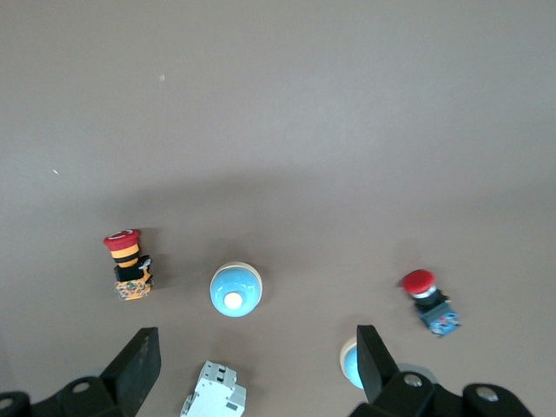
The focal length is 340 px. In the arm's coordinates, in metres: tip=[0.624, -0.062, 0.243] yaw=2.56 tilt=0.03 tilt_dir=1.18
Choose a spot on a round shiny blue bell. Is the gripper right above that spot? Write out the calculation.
Round shiny blue bell: at (236, 284)
Where the gripper would land: (267, 229)
Gap right in the image ≈ -0.036 m
Gap up in the image ≈ -0.058 m
Image right, in the arm's axes = (cos(yaw), sin(yaw)) = (cos(2.56), sin(2.56)) = (-0.836, 0.549)
Image up, in the arm's axes = (-sin(yaw), cos(yaw)) = (-0.549, -0.836)
Move = gap right * image right + gap up * image up = -0.036 * (-0.836, 0.549) + (-0.058) * (-0.549, -0.836) = (0.062, 0.029) m
New position = tip + move = (0.624, -0.062) + (0.062, 0.029) = (0.686, -0.033) m
Length of the move = sqrt(0.062^2 + 0.029^2) = 0.068 m
Lined up (within 0.02 m)? 0.068 >= 0.02, so no
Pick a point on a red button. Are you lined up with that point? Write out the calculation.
Red button: at (418, 281)
Where the gripper would land: (267, 229)
Gap right in the image ≈ 0.180 m
Gap up in the image ≈ -0.063 m
Image right, in the arm's axes = (cos(yaw), sin(yaw)) = (cos(2.56), sin(2.56)) = (-0.836, 0.549)
Image up, in the arm's axes = (-sin(yaw), cos(yaw)) = (-0.549, -0.836)
Move = gap right * image right + gap up * image up = 0.180 * (-0.836, 0.549) + (-0.063) * (-0.549, -0.836) = (-0.116, 0.151) m
New position = tip + move = (0.624, -0.062) + (-0.116, 0.151) = (0.508, 0.089) m
Length of the move = sqrt((-0.116)^2 + 0.151^2) = 0.190 m
Lined up (within 0.02 m)? 0.190 >= 0.02, so no
